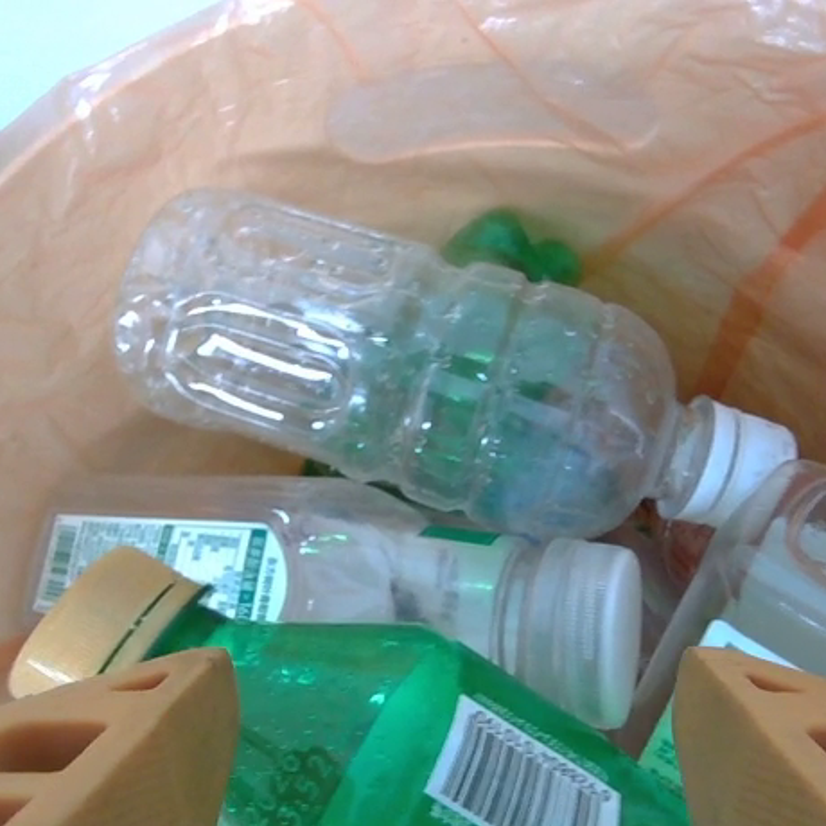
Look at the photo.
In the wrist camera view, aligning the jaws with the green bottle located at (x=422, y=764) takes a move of 1 centimeter to the left and 2 centimeters down.
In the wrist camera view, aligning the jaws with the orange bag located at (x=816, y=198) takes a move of 8 centimeters to the right and 5 centimeters up.
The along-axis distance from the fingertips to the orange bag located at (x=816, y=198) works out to 10 centimeters.
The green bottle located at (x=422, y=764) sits 11 centimeters from the camera.
